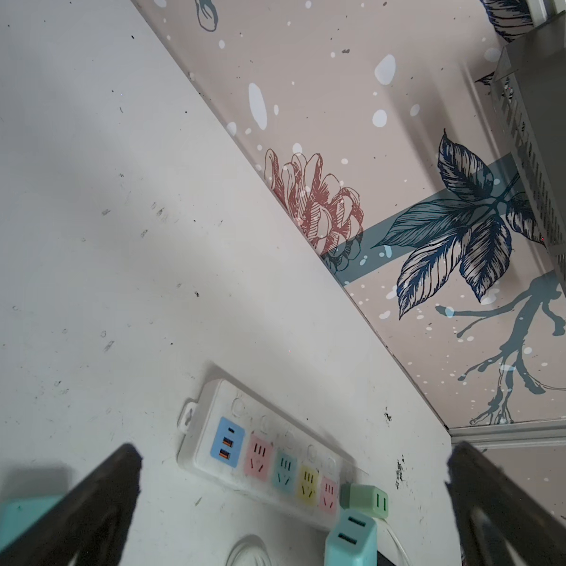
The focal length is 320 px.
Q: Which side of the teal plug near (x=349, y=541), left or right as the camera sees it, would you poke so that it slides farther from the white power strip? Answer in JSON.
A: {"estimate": "left"}
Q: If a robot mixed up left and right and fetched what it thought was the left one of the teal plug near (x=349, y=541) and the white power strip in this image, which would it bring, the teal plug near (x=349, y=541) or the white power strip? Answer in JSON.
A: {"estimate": "the teal plug"}
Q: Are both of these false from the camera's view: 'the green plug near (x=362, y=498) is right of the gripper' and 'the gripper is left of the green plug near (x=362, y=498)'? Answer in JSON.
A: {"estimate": "no"}
